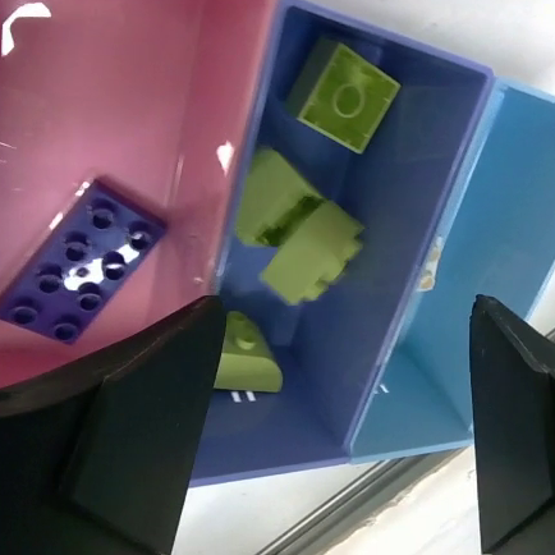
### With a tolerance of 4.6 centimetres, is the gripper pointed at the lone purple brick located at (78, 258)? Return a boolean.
false

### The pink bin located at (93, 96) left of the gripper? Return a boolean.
true

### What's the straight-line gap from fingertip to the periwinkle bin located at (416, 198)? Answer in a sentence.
The periwinkle bin located at (416, 198) lies roughly 6.0 centimetres from the fingertips.

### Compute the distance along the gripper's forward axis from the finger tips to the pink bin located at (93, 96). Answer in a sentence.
Along the tool axis, the pink bin located at (93, 96) sits beyond the tool tip by 6.9 centimetres.

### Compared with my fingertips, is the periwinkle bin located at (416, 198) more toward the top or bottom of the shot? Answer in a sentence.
The periwinkle bin located at (416, 198) is closer to the top edge than the fingertips.

